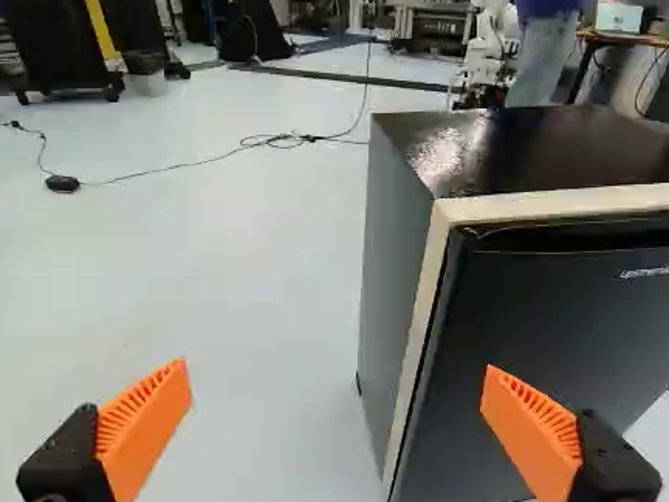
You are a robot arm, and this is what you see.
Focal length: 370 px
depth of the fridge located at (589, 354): 0.504 meters
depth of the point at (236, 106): 3.735 meters
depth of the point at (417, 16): 5.601 meters
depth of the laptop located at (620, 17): 2.406 meters
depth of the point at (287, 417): 1.050 meters
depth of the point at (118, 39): 4.112 meters
